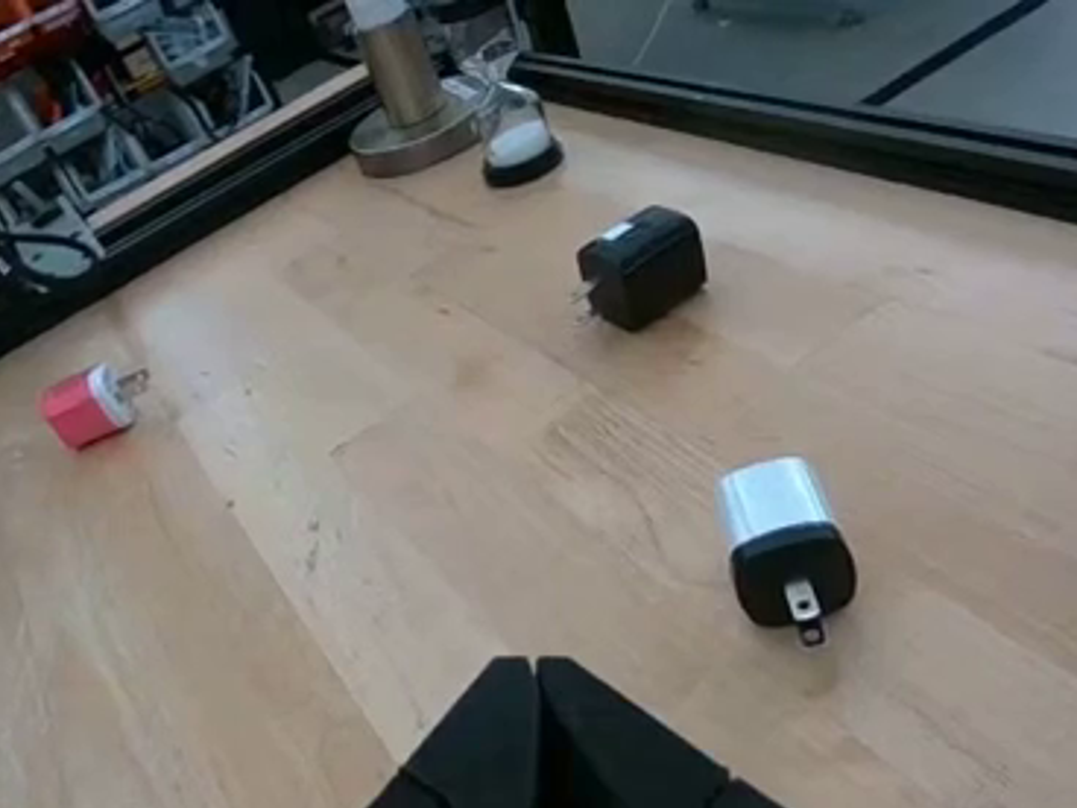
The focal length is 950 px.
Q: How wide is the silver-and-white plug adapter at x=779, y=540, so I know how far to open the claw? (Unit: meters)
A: approx. 0.027 m
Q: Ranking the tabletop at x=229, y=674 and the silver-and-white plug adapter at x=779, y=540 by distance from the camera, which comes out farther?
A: the tabletop
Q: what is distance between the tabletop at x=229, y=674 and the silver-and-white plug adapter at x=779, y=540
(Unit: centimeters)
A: approx. 18.1 cm
